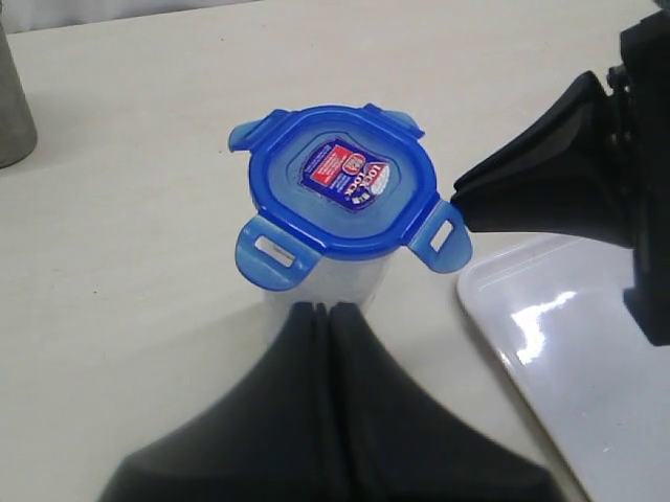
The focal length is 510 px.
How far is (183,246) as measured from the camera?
403mm

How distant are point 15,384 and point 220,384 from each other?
0.128 meters

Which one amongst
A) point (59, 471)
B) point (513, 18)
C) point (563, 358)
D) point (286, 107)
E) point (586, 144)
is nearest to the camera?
point (586, 144)

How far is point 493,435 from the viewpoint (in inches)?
13.69

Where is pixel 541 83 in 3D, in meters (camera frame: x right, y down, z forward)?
(0.230, -0.160, 0.573)

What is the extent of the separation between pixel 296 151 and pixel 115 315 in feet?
0.688

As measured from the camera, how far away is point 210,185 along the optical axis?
44.1cm

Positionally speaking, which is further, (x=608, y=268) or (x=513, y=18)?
(x=513, y=18)

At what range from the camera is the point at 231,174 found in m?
0.451

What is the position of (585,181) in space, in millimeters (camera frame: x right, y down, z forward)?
(102, -19, 209)

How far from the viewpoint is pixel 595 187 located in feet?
0.684

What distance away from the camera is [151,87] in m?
0.502

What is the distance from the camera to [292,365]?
0.089 m

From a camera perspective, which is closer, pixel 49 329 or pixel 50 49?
pixel 49 329

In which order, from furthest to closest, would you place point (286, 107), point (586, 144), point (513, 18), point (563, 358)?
point (513, 18), point (286, 107), point (563, 358), point (586, 144)

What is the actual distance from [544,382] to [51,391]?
33.3 centimetres

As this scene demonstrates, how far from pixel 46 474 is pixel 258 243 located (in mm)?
216

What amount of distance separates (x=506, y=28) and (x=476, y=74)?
0.106m

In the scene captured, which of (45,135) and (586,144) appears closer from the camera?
(586,144)

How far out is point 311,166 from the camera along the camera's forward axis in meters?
0.233

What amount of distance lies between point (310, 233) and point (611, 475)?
0.281 metres

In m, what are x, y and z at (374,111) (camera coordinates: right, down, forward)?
(0.021, -0.059, 0.261)

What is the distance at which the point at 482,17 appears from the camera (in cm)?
63.6
